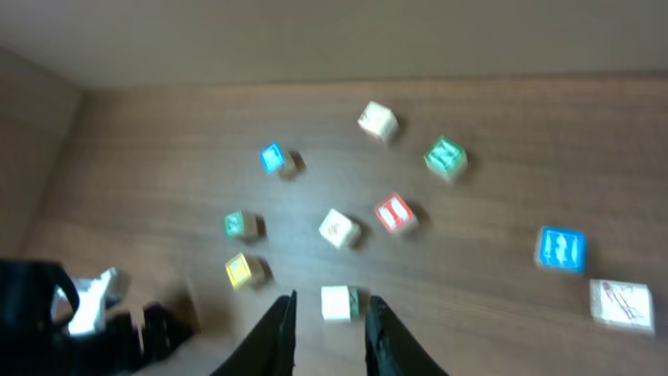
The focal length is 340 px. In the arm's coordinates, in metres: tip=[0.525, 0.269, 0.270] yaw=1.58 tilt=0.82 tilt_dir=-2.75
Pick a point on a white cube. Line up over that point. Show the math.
White cube: pixel (377, 121)
Going straight down, the gripper lands at: (434, 302)
Error right in the picture ~ -0.044 m
Error up in the picture ~ 0.198 m
Picture right, in the arm's axes = (cos(yaw), sin(yaw)) = (cos(1.58), sin(1.58)) = (-0.009, 1.000)
Picture up, in the arm's axes = (-sin(yaw), cos(yaw)) = (-1.000, -0.009)
Move = error right * picture right + error up * picture up = -0.044 * (-0.009, 1.000) + 0.198 * (-1.000, -0.009) = (-0.198, -0.046) m
Goal = tip + move = (0.525, 0.269) + (-0.198, -0.046) = (0.327, 0.223) m
Distance to move = sqrt((-0.198)**2 + (-0.046)**2) = 0.203 m
Already lined up (within 0.02 m)? 0.203 >= 0.02, so no
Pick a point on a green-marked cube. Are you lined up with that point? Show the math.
Green-marked cube: pixel (446, 156)
Going straight down, the gripper lands at: (434, 302)
Error right in the picture ~ 0.027 m
Error up in the picture ~ 0.143 m
Picture right, in the arm's axes = (cos(yaw), sin(yaw)) = (cos(1.58), sin(1.58)) = (-0.009, 1.000)
Picture up, in the arm's axes = (-sin(yaw), cos(yaw)) = (-1.000, -0.009)
Move = error right * picture right + error up * picture up = 0.027 * (-0.009, 1.000) + 0.143 * (-1.000, -0.009) = (-0.143, 0.026) m
Goal = tip + move = (0.525, 0.269) + (-0.143, 0.026) = (0.382, 0.295) m
Distance to move = sqrt((-0.143)**2 + 0.026**2) = 0.145 m
Lined up (within 0.02 m)? 0.145 >= 0.02, so no
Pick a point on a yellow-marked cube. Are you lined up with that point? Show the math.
Yellow-marked cube: pixel (244, 269)
Going straight down, the gripper lands at: (434, 302)
Error right in the picture ~ -0.215 m
Error up in the picture ~ 0.035 m
Picture right, in the arm's axes = (cos(yaw), sin(yaw)) = (cos(1.58), sin(1.58)) = (-0.009, 1.000)
Picture up, in the arm's axes = (-sin(yaw), cos(yaw)) = (-1.000, -0.009)
Move = error right * picture right + error up * picture up = -0.215 * (-0.009, 1.000) + 0.035 * (-1.000, -0.009) = (-0.033, -0.215) m
Goal = tip + move = (0.525, 0.269) + (-0.033, -0.215) = (0.492, 0.054) m
Distance to move = sqrt((-0.033)**2 + (-0.215)**2) = 0.218 m
Lined up (within 0.02 m)? 0.218 >= 0.02, so no
